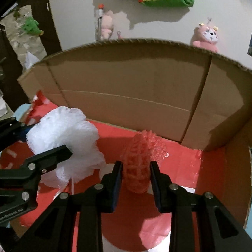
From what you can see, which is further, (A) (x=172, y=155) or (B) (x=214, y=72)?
(A) (x=172, y=155)

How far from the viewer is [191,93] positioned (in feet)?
0.323

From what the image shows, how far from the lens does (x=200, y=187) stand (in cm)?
12.2

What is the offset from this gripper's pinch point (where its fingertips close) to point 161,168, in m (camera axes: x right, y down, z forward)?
(0.038, 0.014, 0.025)

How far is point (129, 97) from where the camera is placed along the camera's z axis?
0.140 metres

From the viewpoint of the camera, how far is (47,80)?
17.1 cm

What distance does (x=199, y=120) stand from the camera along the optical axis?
11.6 centimetres

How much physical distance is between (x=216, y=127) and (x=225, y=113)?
0.083ft

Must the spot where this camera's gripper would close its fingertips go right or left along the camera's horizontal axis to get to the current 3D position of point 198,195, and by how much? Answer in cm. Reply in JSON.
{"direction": "right", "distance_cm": 3.7}

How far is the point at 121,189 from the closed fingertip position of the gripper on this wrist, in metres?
0.046

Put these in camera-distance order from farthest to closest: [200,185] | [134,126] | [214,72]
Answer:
[134,126]
[200,185]
[214,72]

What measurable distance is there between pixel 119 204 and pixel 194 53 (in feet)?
0.596

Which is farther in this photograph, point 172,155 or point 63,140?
point 172,155

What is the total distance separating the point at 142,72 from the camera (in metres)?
0.106

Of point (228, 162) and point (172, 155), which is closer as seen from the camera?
point (228, 162)

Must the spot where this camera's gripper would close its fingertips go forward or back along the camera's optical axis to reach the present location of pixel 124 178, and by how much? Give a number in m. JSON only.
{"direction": "back", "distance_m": 0.026}

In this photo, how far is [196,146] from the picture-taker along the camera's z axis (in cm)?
15.2

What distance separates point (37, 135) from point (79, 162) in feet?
0.204

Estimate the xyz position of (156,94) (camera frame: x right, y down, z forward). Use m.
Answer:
(0.032, -0.033, 0.120)

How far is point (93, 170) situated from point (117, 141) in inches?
2.32

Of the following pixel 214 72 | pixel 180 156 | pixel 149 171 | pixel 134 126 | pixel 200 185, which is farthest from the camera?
pixel 134 126

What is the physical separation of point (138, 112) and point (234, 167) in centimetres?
14.1

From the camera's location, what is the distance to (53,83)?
17.3 cm

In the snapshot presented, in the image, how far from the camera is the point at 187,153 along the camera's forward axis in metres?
0.156

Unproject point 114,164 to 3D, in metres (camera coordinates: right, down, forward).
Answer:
(-0.018, 0.055, 0.163)

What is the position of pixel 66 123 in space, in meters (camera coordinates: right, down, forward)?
(-0.072, -0.004, 0.130)

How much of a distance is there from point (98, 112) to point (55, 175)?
0.386 ft
